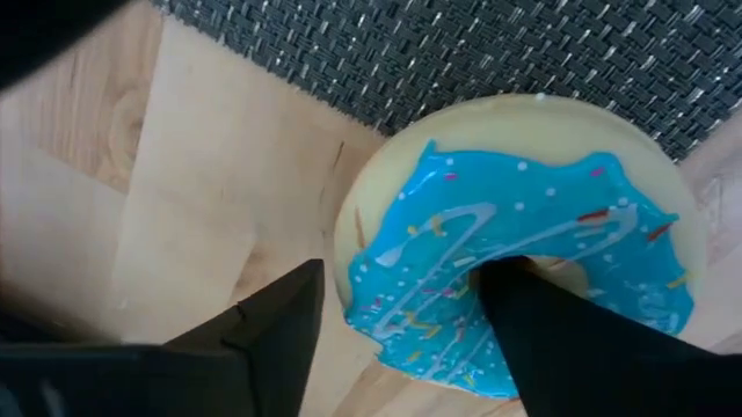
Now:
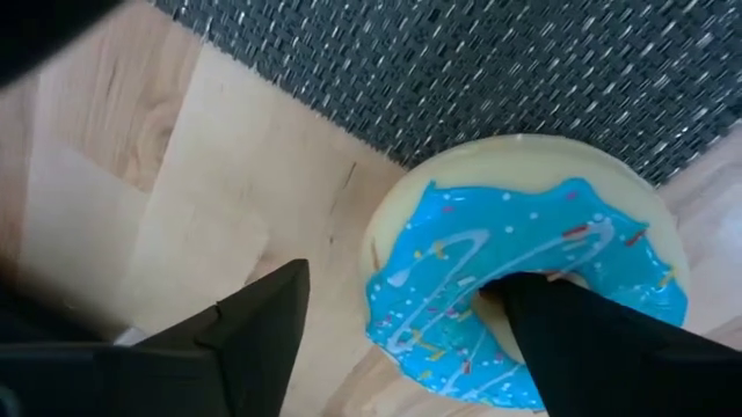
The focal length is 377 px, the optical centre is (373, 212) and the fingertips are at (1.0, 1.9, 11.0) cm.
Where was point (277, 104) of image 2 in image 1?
[251, 81]
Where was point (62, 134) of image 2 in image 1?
[28, 136]
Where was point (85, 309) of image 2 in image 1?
[73, 326]
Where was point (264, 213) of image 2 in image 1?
[249, 208]
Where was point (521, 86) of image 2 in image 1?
[524, 35]
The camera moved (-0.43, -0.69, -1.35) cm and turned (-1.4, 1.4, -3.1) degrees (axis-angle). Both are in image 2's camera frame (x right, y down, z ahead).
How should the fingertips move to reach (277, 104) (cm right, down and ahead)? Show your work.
In image 1: (251, 81)
Lens distortion: small
Corrected for the turn = (251, 81) rotated by (1.4, -1.4, 3.1) degrees = (247, 63)
Shift in y = 63 - 104 = -41 px
Pixels from centre = 63 - 212 = -149 px
Depth = (focal length * move down - pixels from centre * move ahead) / shift = (377 * (-0.69) - (-149) * (-1.35)) / (-41) = (-260.13 - 201.15) / (-41) = -461.28 / (-41) = 11.3 cm
Right of the camera = (x - centre x) * depth / focal length = (277 - 373) * 11.3 / 377 = -2.9 cm
Down from the camera = (y - centre y) * depth / focal length = (104 - 212) * 11.3 / 377 = -3.2 cm
Offset = (right, down, depth) - fingertips = (-2.9, -3.2, 11.3) - (1.0, 1.9, 11.0) = (-3.9, -5.1, 0.3) cm
Between the fingers? no
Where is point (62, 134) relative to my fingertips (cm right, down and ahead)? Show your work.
In image 1: (28, 136)
Lens distortion: small
Corrected for the turn = (28, 136) rotated by (1.4, -1.4, 3.1) degrees = (14, 105)
Shift in x = 14 - 62 = -48 px
Pixels from centre = 14 - 373 = -359 px
Depth = (focal length * move right - pixels from centre * move ahead) / shift = (377 * (-0.43) - (-359) * (-1.35)) / (-48) = (-162.11 - 484.65) / (-48) = -646.76 / (-48) = 13.5 cm
Right of the camera ~ -11.3 cm
Down from the camera ~ -2.8 cm
Offset = (right, down, depth) - fingertips = (-11.3, -2.8, 13.5) - (1.0, 1.9, 11.0) = (-12.3, -4.7, 2.5) cm
Between the fingers? no
